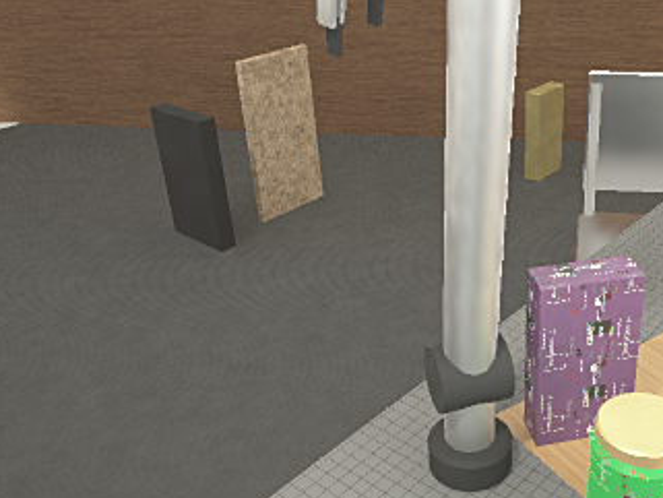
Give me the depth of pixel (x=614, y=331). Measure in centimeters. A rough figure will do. The depth is 69cm.
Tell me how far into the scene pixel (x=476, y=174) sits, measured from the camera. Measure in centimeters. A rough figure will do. About 54cm from the camera.
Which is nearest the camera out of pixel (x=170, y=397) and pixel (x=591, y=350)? That would be pixel (x=591, y=350).
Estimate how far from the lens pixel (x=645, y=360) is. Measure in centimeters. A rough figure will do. Maybe 83cm.
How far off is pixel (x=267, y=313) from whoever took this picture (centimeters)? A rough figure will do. Depth: 267cm.
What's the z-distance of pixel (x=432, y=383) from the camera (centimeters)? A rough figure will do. 68cm or so.
